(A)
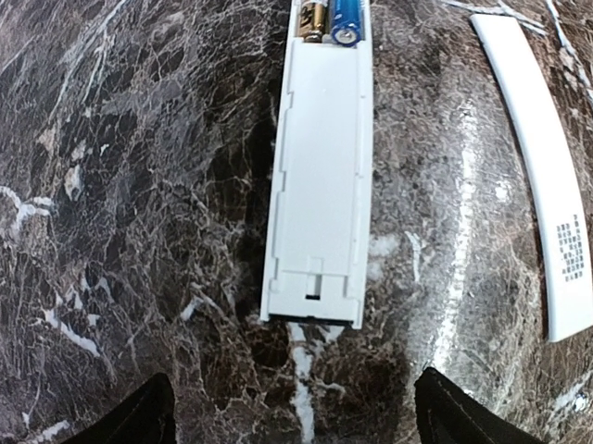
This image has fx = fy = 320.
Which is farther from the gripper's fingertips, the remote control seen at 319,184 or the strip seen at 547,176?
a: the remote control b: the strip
b
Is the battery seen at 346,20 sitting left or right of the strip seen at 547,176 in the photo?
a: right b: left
b
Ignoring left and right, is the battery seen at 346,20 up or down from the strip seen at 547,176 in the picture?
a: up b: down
a
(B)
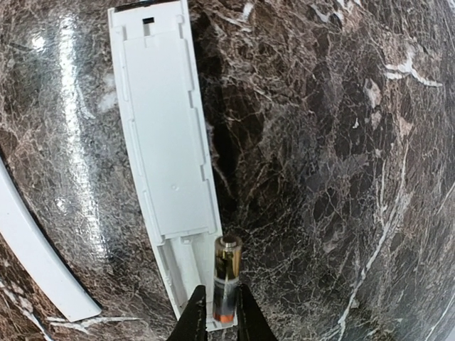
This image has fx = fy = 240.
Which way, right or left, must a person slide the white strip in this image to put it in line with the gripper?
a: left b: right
b
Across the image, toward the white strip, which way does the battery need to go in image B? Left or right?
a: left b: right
a
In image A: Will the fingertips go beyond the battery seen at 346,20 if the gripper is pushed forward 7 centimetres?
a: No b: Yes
b
